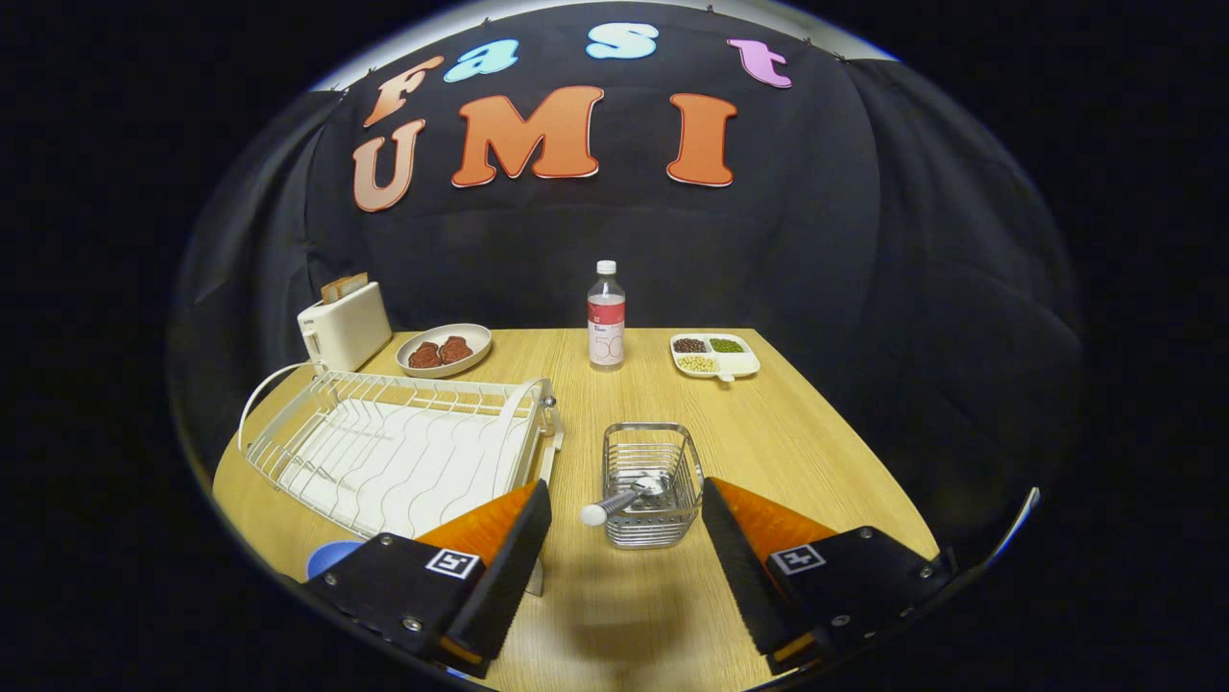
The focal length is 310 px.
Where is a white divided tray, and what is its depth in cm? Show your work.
Location: (715, 356)
Edges: (671, 354), (758, 359)
Apparent size = √((758 − 671)² + (359 − 354)²) = 87 px
Actual size ≈ 15.3 cm
Depth = focal length × actual size ÷ apparent size = 310 × 15.3 ÷ 87 = 54.5 cm
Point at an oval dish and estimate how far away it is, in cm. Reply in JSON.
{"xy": [444, 348], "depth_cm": 53.4}
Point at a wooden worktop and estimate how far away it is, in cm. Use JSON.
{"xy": [797, 432], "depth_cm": 35.6}
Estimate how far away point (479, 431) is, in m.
0.35
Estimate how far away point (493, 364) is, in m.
0.53
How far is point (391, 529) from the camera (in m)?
0.20
